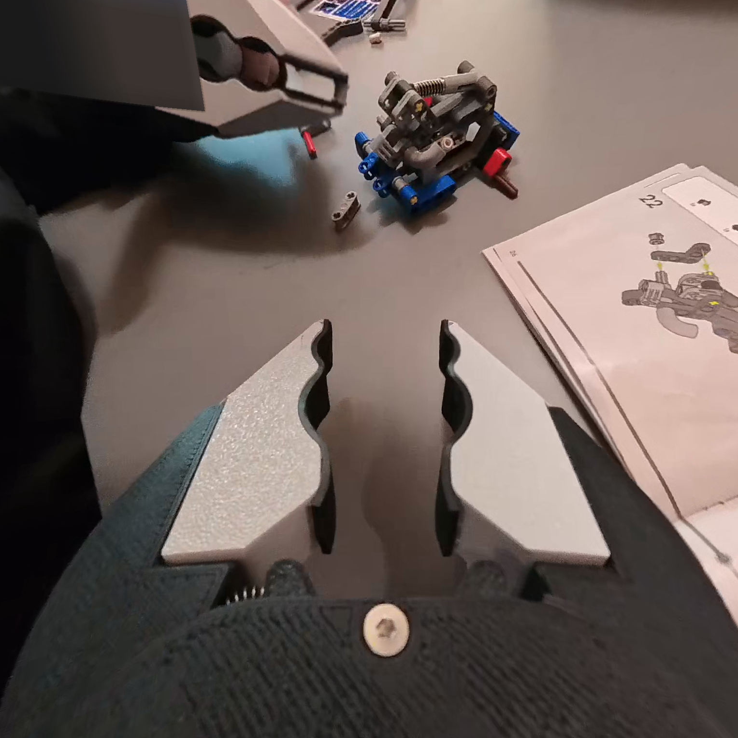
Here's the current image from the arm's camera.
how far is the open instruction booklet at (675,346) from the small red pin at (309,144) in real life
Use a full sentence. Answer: The direct distance between the small red pin at (309,144) and the open instruction booklet at (675,346) works out to 24.6 cm.
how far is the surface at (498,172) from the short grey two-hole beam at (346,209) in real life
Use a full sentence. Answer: The direct distance between the short grey two-hole beam at (346,209) and the surface at (498,172) works out to 8.6 cm.
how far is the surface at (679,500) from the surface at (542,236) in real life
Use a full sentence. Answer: The direct distance between the surface at (542,236) and the surface at (679,500) works out to 12.4 cm.
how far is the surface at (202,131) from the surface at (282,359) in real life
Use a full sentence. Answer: The direct distance between the surface at (282,359) and the surface at (202,131) works out to 15.9 cm.
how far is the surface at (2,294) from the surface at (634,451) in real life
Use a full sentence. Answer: The direct distance between the surface at (634,451) and the surface at (2,294) works out to 30.6 cm.
